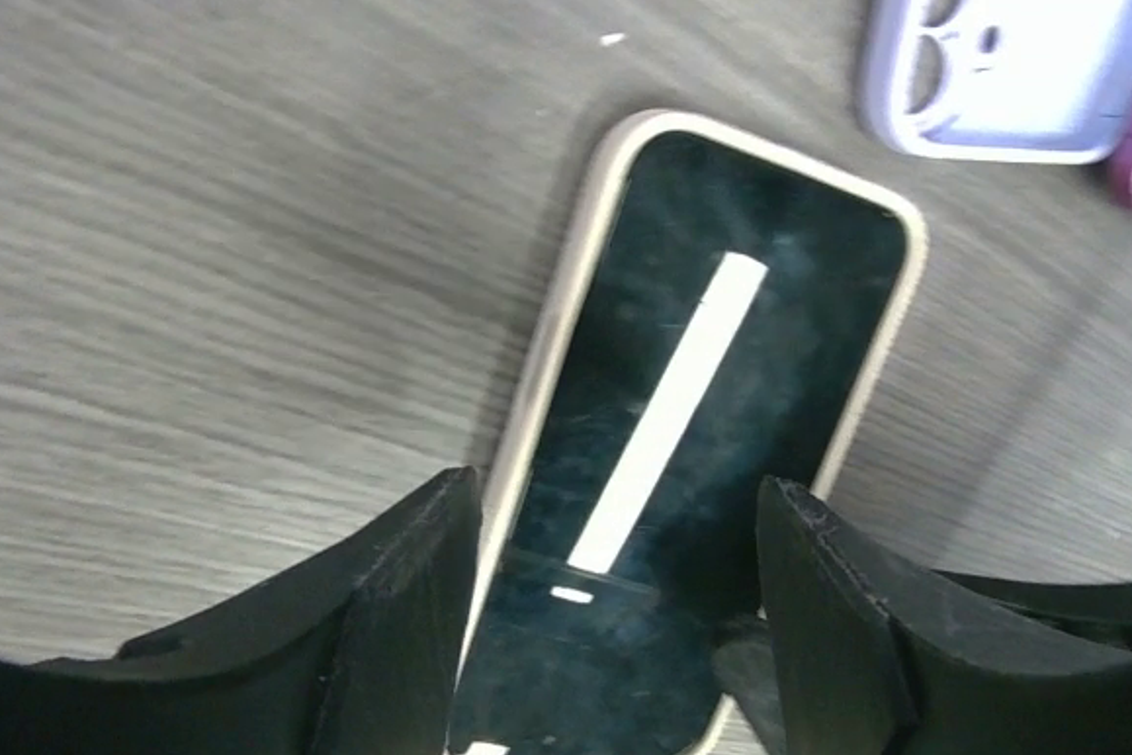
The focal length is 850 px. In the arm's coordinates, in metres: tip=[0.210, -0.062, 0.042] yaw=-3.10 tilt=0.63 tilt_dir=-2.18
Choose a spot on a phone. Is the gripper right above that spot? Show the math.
Phone: pixel (741, 259)
Going straight down, the gripper lands at: (557, 431)
Error right in the image ≈ 0.039 m
Error up in the image ≈ 0.032 m
Image right, in the arm's axes = (cos(yaw), sin(yaw)) = (cos(-3.10), sin(-3.10)) = (-0.999, -0.042)
Image up, in the arm's axes = (-sin(yaw), cos(yaw)) = (0.042, -0.999)
Move = error right * image right + error up * image up = 0.039 * (-0.999, -0.042) + 0.032 * (0.042, -0.999) = (-0.038, -0.034) m
Goal = tip + move = (0.210, -0.062) + (-0.038, -0.034) = (0.172, -0.096) m
Length of the move = sqrt((-0.038)^2 + (-0.034)^2) = 0.051 m
Lined up (within 0.02 m)? 0.051 >= 0.02, so no
